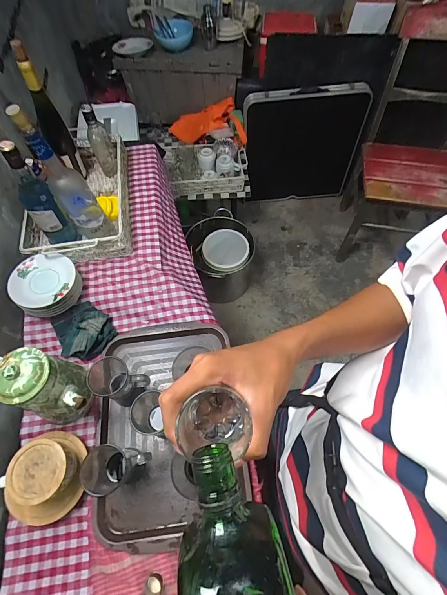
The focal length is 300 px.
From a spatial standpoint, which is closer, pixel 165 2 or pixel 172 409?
pixel 172 409

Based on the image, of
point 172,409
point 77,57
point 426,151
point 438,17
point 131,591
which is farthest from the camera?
point 426,151

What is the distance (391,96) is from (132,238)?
140.1cm

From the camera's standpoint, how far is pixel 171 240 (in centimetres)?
90.8

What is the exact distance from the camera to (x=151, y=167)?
3.182ft

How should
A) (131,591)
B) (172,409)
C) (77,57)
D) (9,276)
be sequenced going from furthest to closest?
1. (77,57)
2. (9,276)
3. (131,591)
4. (172,409)

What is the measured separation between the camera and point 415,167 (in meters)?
1.487

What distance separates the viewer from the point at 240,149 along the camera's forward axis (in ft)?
4.635

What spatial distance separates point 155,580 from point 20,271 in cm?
70.1

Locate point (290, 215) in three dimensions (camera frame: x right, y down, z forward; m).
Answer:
(0.420, -0.513, 1.889)

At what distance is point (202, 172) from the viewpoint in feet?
4.459

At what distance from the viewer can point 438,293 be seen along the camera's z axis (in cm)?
26.1

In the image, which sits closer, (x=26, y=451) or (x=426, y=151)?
(x=26, y=451)

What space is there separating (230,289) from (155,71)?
1065 millimetres

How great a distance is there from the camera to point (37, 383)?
0.513m

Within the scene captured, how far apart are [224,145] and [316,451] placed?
53.77 inches

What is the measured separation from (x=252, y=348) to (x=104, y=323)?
544 mm

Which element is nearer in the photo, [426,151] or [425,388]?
[425,388]

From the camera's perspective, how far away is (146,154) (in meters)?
0.992

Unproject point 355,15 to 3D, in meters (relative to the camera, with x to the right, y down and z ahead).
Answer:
(0.568, -1.220, 1.308)

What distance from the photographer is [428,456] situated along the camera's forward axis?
0.707ft

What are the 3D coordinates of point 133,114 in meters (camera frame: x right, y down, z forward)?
(-0.381, -0.781, 1.287)

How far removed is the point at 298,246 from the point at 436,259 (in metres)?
1.520
